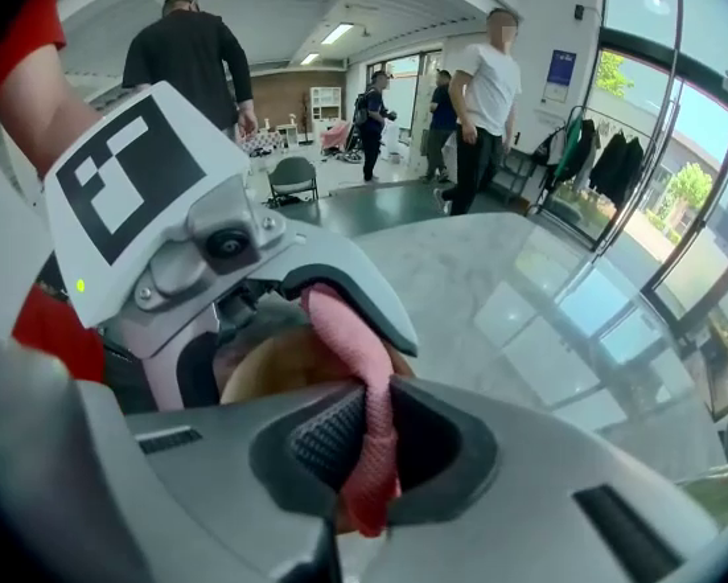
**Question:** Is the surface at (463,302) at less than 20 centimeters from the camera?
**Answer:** Nope.

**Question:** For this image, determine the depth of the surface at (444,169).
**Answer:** 266.5 centimeters.

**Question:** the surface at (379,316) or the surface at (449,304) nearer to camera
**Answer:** The surface at (379,316).

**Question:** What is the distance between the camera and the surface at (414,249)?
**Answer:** 30.7 centimeters.

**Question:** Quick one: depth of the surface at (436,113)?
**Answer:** 200.6 centimeters.

